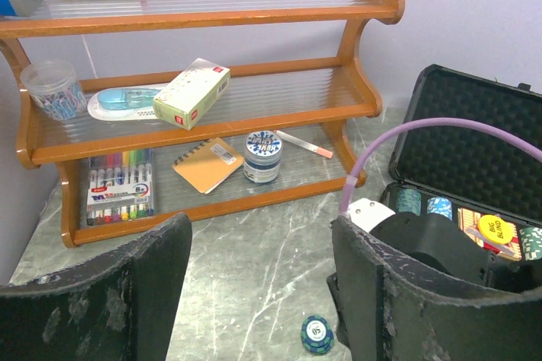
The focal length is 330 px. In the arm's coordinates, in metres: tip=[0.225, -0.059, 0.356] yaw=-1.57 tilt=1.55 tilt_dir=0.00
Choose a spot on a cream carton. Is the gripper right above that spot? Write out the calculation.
Cream carton: pixel (185, 99)
Where the gripper would land: (240, 329)
Offset right in the image ≈ -0.095 m
Offset up in the image ≈ 0.267 m
Image right, in the arm's axes = (cos(yaw), sin(yaw)) = (cos(-1.57), sin(-1.57)) = (0.001, -1.000)
Image up, in the arm's axes = (-sin(yaw), cos(yaw)) = (1.000, 0.001)
Move = offset right * image right + offset up * image up = -0.095 * (0.001, -1.000) + 0.267 * (1.000, 0.001) = (0.267, 0.095) m
Goal = tip + move = (0.225, -0.059) + (0.267, 0.095) = (0.492, 0.036) m
Length of the move = sqrt(0.267^2 + 0.095^2) = 0.283 m
Lined up (within 0.02 m)? 0.283 >= 0.02, so no
